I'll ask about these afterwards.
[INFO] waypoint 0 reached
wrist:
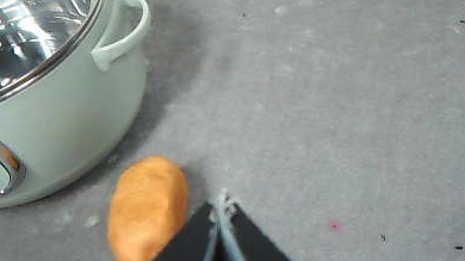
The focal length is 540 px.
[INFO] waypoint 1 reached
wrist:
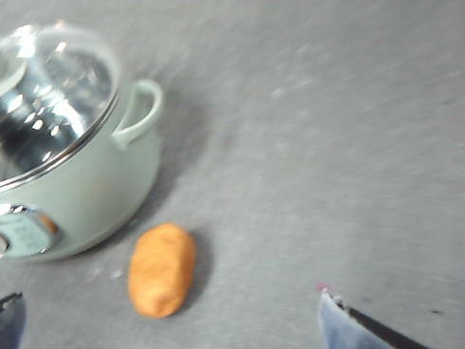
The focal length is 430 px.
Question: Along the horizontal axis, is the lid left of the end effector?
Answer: yes

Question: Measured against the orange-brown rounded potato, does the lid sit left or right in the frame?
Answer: left

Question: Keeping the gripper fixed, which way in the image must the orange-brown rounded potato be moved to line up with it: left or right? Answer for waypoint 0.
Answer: right

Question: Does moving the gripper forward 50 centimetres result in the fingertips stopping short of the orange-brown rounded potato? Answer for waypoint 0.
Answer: no

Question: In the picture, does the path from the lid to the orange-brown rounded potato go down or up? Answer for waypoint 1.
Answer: down

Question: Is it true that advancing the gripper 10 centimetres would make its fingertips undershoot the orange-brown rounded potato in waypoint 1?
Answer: yes

